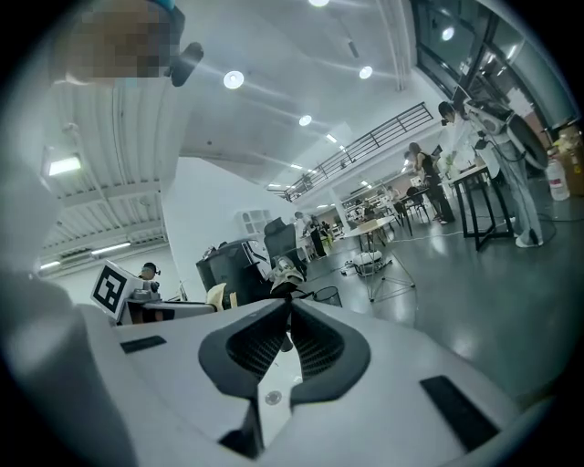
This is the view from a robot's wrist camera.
1. At what distance from the camera does the surface at [203, 287] appear? Roughly is fine. Don't use digits.
One hundred eighty centimetres.
2. Find the distance between the surface at [318, 117] and the surface at [212, 248]. Roughly is fine. Don't use digits.
Six hundred seventy-five centimetres.
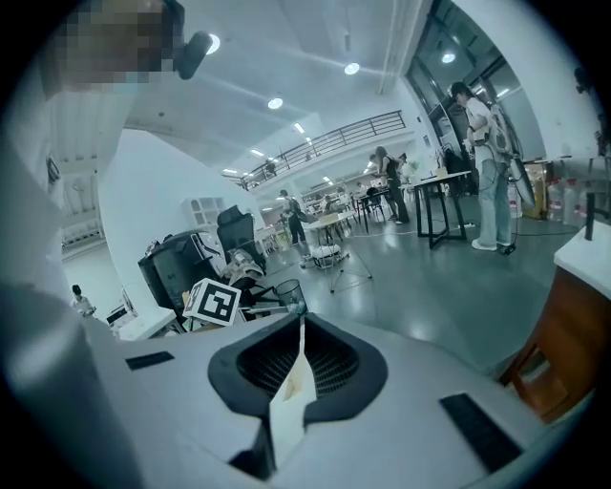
3. At what distance from the camera does the surface at [200, 278] appear? Roughly is fine. Don't use digits.
One hundred forty centimetres.
4. Find the distance between the surface at [432, 268] and the surface at [346, 286]. Roughly is fine. Don't use digits.
Ninety centimetres.
